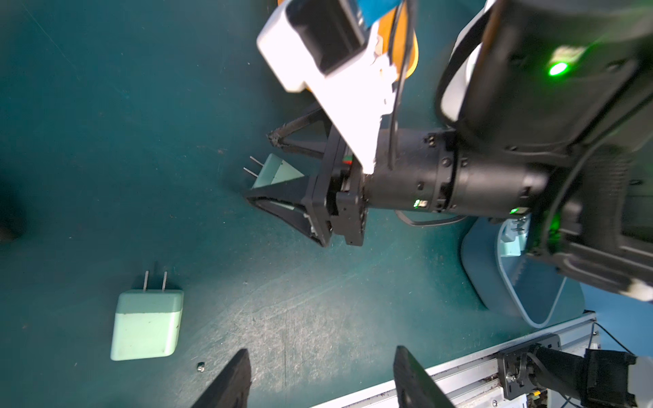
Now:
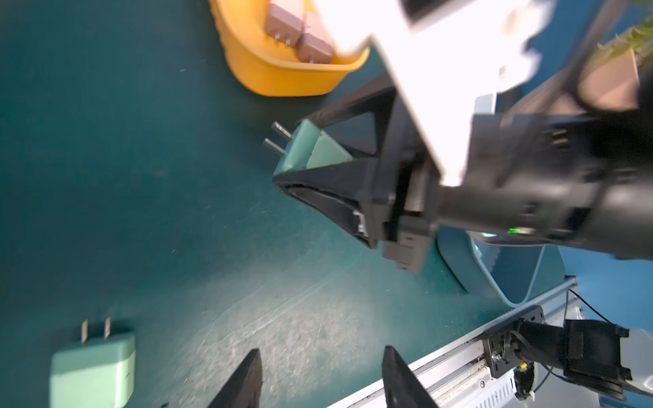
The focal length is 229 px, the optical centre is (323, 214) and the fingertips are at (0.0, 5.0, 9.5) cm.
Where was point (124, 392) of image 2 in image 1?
[173, 341]
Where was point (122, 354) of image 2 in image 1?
[176, 305]
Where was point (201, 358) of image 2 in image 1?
[237, 326]
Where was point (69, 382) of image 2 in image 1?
[131, 320]
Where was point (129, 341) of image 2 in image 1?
[181, 296]
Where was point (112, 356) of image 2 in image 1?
[167, 306]
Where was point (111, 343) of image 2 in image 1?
[168, 294]
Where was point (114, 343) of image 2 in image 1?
[170, 294]
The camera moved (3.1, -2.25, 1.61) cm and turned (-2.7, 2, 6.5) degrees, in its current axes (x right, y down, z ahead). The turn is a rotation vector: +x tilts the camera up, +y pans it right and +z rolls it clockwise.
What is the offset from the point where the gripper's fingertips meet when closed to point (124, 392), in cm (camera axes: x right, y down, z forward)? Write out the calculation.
Same point in image 1: (173, 341)
Lens distortion: small
Without the rotation = (173, 341) rotated by (2.7, -2, -6.5) degrees = (180, 346)
Shift in x = 180 - 124 = 56 px
Pixels from centre = 180 - 323 = -143 px
Depth = (focal length * move right - pixels from centre * move ahead) / shift = (229 * 3.1 - (-143) * 1.61) / 56 = (709.9 - (-230.23)) / 56 = 940.13 / 56 = 16.8 cm
Right of the camera ≈ -14.7 cm
Down from the camera ≈ 12.3 cm
Offset = (right, down, depth) - fingertips = (-14.7, 12.3, 16.8) - (0.0, 5.0, 9.5) = (-14.7, 7.3, 7.3) cm
Is that point where the fingertips would close? no
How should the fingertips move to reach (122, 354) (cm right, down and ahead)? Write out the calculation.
Same point in image 1: (176, 305)
Lens distortion: small
Without the rotation = (176, 305) rotated by (2.7, -2, -6.5) degrees = (178, 311)
Shift in x = 178 - 122 = 56 px
Pixels from centre = 178 - 323 = -145 px
Depth = (focal length * move right - pixels from centre * move ahead) / shift = (229 * 3.1 - (-145) * 1.61) / 56 = (709.9 - (-233.45)) / 56 = 943.35 / 56 = 16.8 cm
Right of the camera ≈ -14.8 cm
Down from the camera ≈ 9.6 cm
Offset = (right, down, depth) - fingertips = (-14.8, 9.6, 16.8) - (0.0, 5.0, 9.5) = (-14.8, 4.6, 7.3) cm
Is that point where the fingertips would close? no
